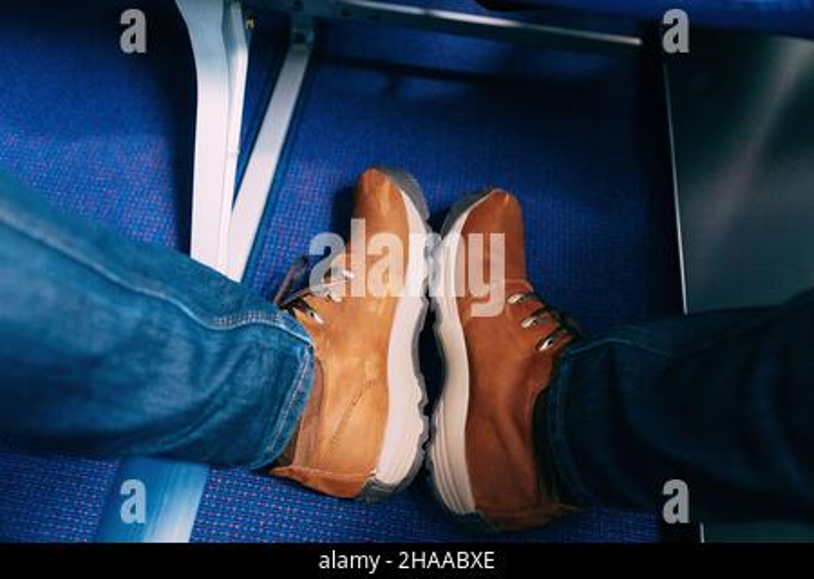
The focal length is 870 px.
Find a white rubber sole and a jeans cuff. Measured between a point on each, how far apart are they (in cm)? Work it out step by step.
White rubber sole: pixel (406, 362), depth ≈ 82.5 cm
Jeans cuff: pixel (561, 436), depth ≈ 66.4 cm
Gap in the image plane ≈ 12.6 cm
Depth gap = 82.5 − 66.4 = 16.1 cm
Straight-line distance = √(gap in the image plane² + depth gap²) = √(12.6² + 16.1²) = 20.4 cm
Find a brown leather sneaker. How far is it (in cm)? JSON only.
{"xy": [491, 371], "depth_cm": 76.6}
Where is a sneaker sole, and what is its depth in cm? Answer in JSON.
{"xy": [456, 382], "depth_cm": 79.4}
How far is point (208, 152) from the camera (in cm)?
85.7
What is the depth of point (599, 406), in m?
0.64
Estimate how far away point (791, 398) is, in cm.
53.4
